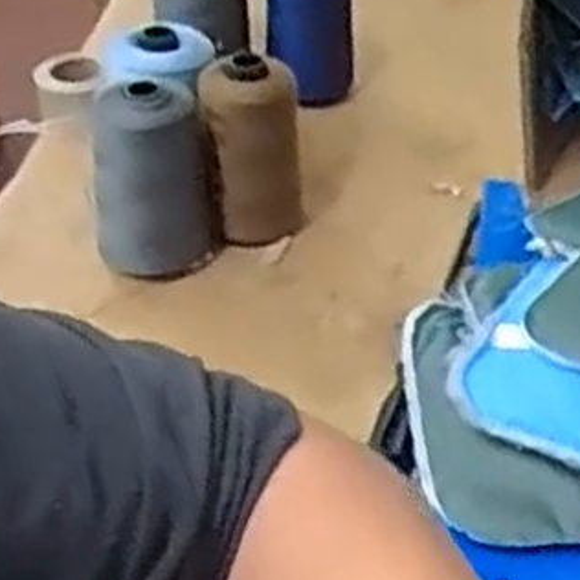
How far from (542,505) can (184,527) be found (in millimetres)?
270

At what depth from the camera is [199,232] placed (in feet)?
2.44

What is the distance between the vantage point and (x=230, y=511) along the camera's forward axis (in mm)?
343

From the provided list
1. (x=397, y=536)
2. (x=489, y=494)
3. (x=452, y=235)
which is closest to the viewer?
(x=397, y=536)

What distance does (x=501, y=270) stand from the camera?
677 mm

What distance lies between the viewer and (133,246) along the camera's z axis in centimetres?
74.0

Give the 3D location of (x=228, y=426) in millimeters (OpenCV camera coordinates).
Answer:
(-18, 39, 354)

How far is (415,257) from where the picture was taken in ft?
2.49

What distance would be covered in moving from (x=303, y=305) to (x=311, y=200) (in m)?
0.12

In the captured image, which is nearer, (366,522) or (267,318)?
(366,522)

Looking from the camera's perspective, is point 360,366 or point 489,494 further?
point 360,366

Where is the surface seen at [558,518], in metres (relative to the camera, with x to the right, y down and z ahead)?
(0.123, 0.105, 0.557)

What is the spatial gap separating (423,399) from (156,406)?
288 millimetres

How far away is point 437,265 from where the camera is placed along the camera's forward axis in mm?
760

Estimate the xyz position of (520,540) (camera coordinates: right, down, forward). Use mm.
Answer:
(106, 116, 562)

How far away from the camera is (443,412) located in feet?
1.96

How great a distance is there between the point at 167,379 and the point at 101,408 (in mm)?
22

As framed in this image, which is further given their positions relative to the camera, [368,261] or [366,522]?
[368,261]

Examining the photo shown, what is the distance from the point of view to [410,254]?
758 millimetres

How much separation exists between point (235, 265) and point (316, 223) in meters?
0.07

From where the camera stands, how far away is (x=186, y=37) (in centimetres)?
77.0

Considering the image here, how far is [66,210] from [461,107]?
378mm

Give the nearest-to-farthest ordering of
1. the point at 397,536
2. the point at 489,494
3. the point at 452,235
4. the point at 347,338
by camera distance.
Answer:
the point at 397,536
the point at 489,494
the point at 347,338
the point at 452,235
